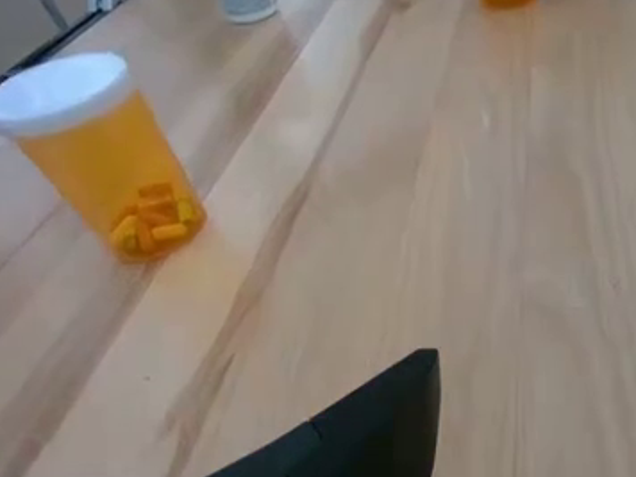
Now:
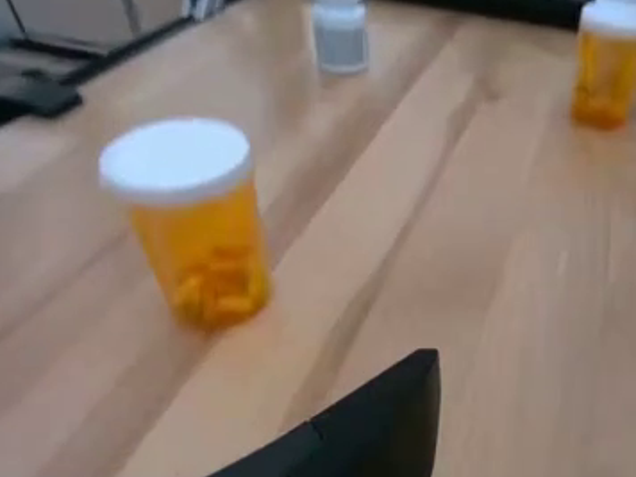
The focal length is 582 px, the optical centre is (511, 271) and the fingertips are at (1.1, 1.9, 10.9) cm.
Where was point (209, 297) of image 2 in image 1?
[144, 230]
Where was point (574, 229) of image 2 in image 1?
[493, 101]
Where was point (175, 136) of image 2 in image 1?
[53, 71]
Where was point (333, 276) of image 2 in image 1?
[262, 193]
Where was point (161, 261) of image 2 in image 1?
[79, 198]
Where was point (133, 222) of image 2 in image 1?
[28, 155]
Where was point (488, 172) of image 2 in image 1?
[404, 72]
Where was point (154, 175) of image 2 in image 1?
[33, 107]
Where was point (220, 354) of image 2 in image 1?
[163, 277]
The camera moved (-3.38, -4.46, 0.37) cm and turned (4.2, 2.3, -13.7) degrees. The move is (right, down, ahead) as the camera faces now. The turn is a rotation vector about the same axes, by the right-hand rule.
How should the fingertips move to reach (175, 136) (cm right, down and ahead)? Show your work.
In image 1: (53, 71)
Lens distortion: small
Without the rotation = (53, 71) rotated by (-4.2, -2.3, 13.7) degrees = (85, 7)
Shift in y = 7 - 136 = -129 px
Pixels from centre = 7 - 271 = -264 px
Depth = (focal length * move down - pixels from centre * move ahead) / shift = (582 * (-4.46) - (-264) * 0.37) / (-129) = (-2595.72 - (-97.68)) / (-129) = -2498.04 / (-129) = 19.4 cm
Right of the camera = (x - centre x) * depth / focal length = (175 - 511) * 19.4 / 582 = -11.2 cm
Down from the camera = (y - centre y) * depth / focal length = (136 - 271) * 19.4 / 582 = -4.5 cm
Offset = (right, down, depth) - fingertips = (-11.2, -4.5, 19.4) - (1.1, 1.9, 10.9) = (-12.3, -6.4, 8.5) cm
Between the fingers? no
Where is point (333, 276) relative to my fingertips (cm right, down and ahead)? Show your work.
In image 1: (262, 193)
Lens distortion: small
Without the rotation = (262, 193) rotated by (-4.2, -2.3, 13.7) degrees = (258, 175)
Shift in y = 175 - 276 = -101 px
Pixels from centre = 175 - 271 = -96 px
Depth = (focal length * move down - pixels from centre * move ahead) / shift = (582 * (-4.46) - (-96) * 0.37) / (-101) = (-2595.72 - (-35.52)) / (-101) = -2560.2 / (-101) = 25.3 cm
Right of the camera = (x - centre x) * depth / focal length = (333 - 511) * 25.3 / 582 = -7.7 cm
Down from the camera = (y - centre y) * depth / focal length = (276 - 271) * 25.3 / 582 = 0.2 cm
Offset = (right, down, depth) - fingertips = (-7.7, 0.2, 25.3) - (1.1, 1.9, 10.9) = (-8.8, -1.7, 14.4) cm
Between the fingers? no
